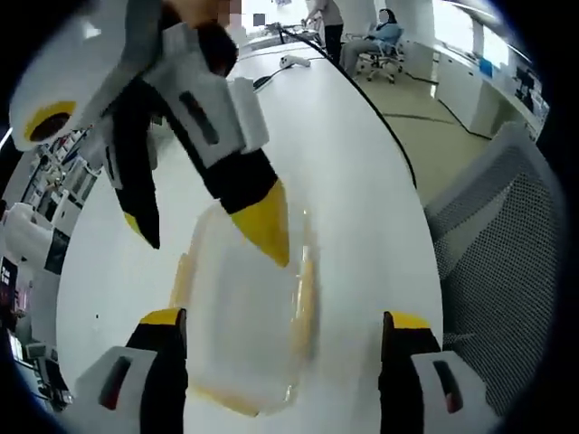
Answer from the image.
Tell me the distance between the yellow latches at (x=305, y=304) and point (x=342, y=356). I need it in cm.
7.0
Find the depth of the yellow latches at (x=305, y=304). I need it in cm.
18.5
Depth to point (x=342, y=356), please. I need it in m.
0.151
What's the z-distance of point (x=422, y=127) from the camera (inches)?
57.4
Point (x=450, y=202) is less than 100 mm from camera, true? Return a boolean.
false
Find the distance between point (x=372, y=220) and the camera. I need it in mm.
214
